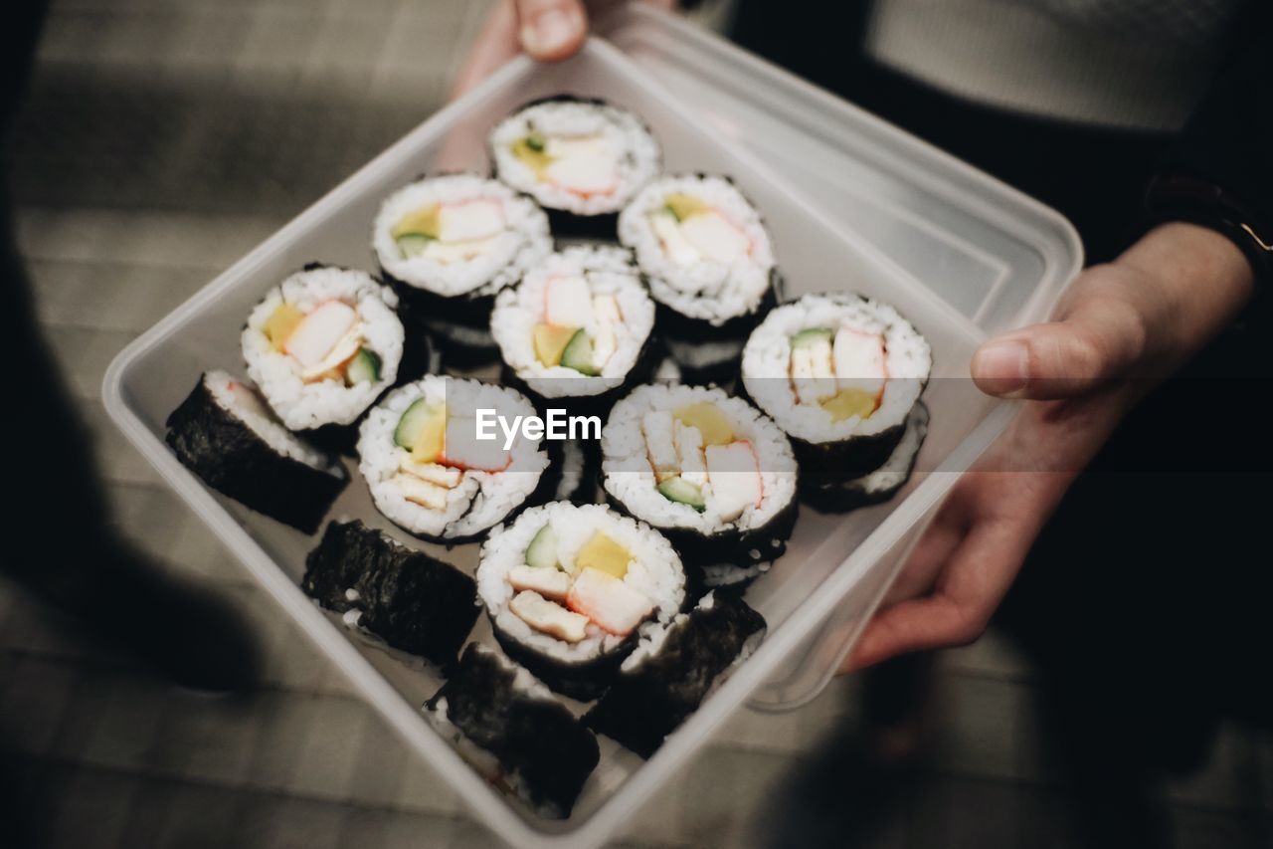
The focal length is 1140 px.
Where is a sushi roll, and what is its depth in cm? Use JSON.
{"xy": [577, 591], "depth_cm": 26.6}
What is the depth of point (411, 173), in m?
0.308
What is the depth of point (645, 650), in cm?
25.5
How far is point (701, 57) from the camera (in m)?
0.324
